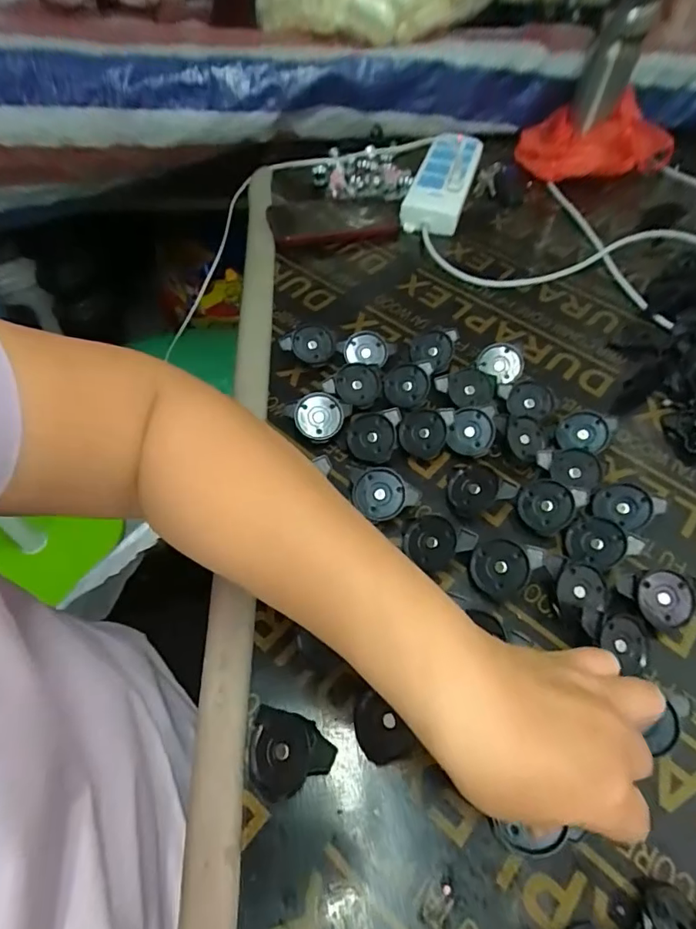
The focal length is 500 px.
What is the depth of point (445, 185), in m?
0.69
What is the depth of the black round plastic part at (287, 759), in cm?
30.1
